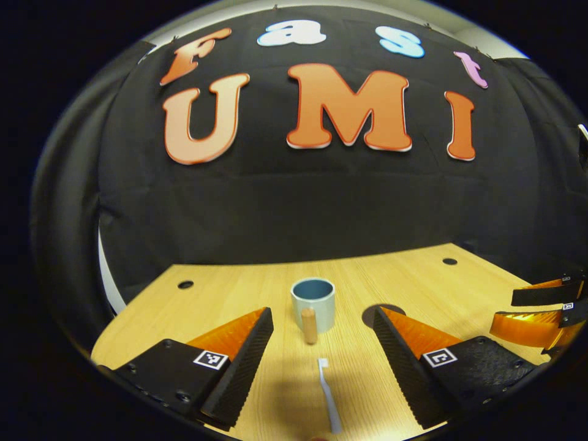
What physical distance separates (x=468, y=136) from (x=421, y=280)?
0.62m

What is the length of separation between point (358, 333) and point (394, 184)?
47.2 cm

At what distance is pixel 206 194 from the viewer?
562 millimetres

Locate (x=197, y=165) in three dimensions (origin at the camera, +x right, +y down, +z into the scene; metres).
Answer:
(-0.304, -0.190, 0.534)

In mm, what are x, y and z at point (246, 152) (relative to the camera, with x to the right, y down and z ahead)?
(-140, -218, 517)

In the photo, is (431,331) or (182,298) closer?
(431,331)

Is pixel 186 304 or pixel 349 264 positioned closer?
pixel 186 304

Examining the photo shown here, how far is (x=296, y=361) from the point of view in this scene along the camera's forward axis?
0.24 meters

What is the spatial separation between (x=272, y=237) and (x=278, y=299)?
22.2 cm

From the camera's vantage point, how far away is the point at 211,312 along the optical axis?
1.299 feet

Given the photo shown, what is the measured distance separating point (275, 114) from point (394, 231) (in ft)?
1.80

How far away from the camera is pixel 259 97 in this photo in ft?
1.52

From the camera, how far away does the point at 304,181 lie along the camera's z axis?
0.54 metres

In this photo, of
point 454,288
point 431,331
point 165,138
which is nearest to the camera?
point 431,331

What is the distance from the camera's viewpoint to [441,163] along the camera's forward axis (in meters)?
0.48

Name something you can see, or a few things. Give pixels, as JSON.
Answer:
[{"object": "thin white toothbrush", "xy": [328, 395]}, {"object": "pale blue wooden-handled cup", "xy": [313, 304]}]

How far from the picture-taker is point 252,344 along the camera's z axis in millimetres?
87

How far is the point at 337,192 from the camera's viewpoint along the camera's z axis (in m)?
0.54
